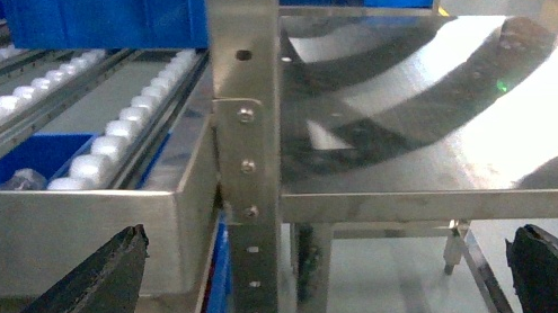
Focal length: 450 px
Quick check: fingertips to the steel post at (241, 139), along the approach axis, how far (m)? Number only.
0.236
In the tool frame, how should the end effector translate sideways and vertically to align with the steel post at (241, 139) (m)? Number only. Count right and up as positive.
[-0.047, -0.113]
